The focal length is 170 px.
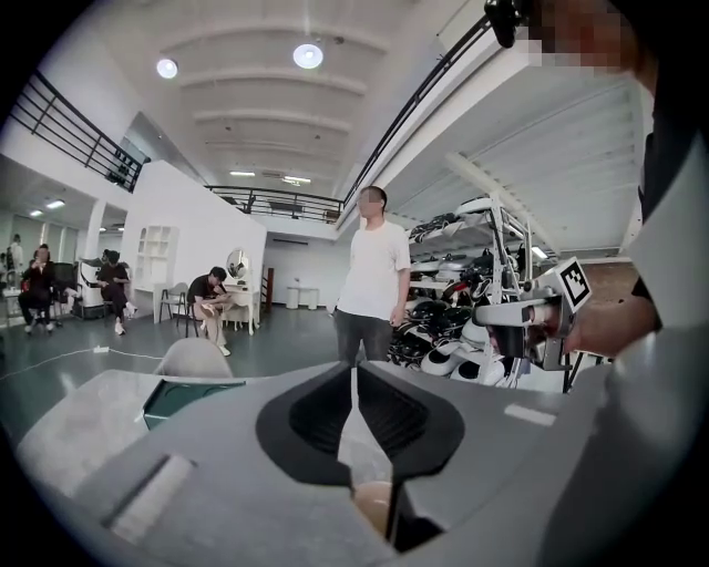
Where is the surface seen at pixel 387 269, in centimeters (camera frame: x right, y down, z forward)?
(24.1, -7.3, 117.7)

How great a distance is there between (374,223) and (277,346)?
8.153 ft

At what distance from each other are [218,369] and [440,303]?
1777mm

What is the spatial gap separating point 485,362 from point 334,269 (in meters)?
5.565

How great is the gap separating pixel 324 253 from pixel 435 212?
3.954 m

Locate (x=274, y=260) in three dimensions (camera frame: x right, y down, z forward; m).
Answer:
(-2.739, -0.660, 5.447)

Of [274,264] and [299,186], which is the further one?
[299,186]

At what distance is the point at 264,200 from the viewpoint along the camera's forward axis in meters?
5.017

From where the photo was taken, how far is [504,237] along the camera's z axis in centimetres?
105.4

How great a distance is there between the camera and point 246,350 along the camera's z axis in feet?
7.017

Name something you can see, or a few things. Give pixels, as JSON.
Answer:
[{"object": "bowl", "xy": [374, 504]}]

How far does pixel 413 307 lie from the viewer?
66.84 inches

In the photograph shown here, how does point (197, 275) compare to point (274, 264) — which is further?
point (274, 264)

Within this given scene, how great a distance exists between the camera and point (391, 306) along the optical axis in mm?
1167

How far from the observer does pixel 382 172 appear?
2146 millimetres

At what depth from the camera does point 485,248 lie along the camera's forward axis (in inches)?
55.58

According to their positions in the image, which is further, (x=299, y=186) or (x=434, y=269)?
(x=299, y=186)

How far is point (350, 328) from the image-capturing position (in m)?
1.222
